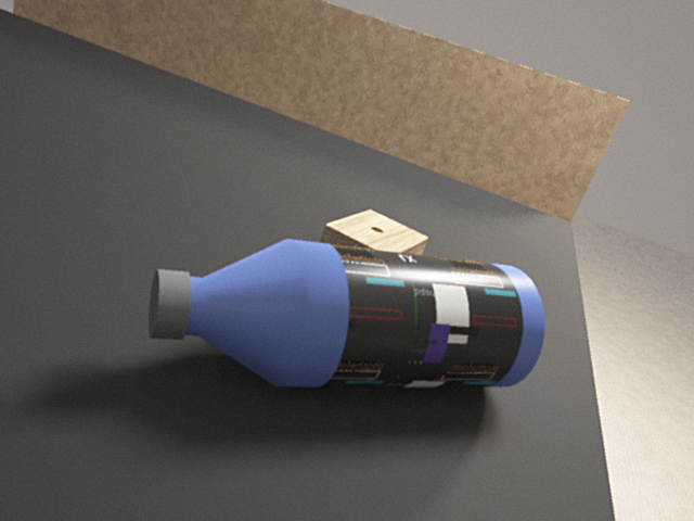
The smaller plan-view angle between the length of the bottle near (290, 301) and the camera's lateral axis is 20 deg.
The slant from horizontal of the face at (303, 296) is 53 deg.
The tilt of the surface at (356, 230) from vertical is 90 deg.
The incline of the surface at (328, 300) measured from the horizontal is 47 deg.
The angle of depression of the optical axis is 23 deg.
